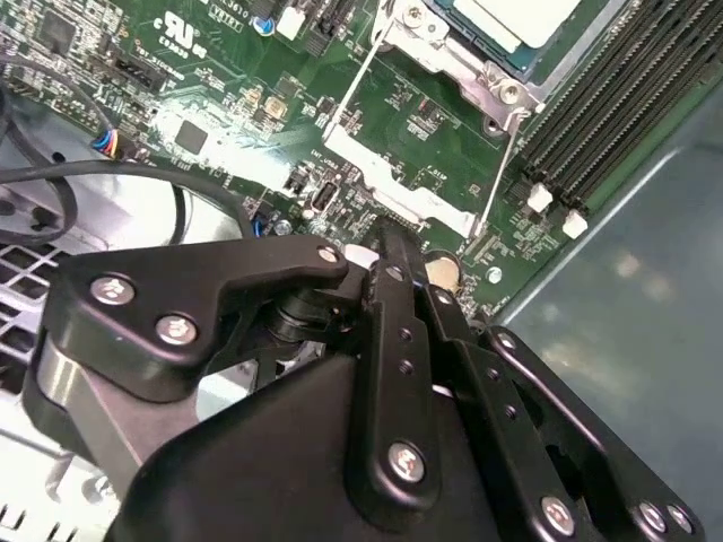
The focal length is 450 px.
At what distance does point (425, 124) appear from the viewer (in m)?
0.18

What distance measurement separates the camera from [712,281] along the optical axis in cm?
16.4

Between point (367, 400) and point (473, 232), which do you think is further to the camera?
point (473, 232)

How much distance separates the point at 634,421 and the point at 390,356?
190mm

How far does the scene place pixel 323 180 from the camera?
19.4 centimetres

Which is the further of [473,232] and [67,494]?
[473,232]

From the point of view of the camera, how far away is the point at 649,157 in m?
0.19

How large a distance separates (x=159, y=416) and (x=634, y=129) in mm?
201

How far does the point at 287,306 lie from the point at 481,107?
0.12 m

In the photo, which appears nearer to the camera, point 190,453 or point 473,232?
point 190,453

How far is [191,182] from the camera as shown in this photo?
185 millimetres

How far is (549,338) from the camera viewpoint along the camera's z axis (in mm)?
190

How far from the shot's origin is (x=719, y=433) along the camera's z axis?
0.711ft

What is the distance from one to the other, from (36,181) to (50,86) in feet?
0.17

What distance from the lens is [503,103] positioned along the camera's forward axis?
0.18 metres

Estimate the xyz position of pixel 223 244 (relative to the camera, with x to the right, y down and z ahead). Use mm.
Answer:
(-30, -5, 97)

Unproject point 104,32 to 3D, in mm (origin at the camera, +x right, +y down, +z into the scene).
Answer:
(-96, -89, 166)

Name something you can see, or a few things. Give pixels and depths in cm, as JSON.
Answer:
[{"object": "cpu", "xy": [520, 17], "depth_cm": 15.9}]
